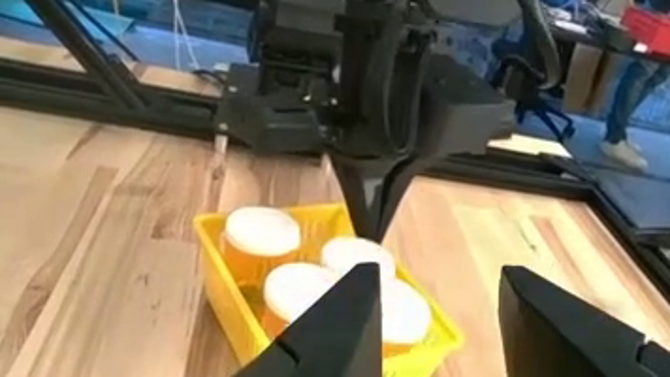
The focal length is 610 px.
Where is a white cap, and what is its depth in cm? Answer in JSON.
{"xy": [260, 227], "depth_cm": 36.9}
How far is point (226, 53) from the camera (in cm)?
283.5
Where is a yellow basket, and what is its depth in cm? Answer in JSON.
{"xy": [324, 219], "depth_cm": 43.5}
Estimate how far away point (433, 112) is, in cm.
31.8
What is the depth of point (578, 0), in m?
2.673
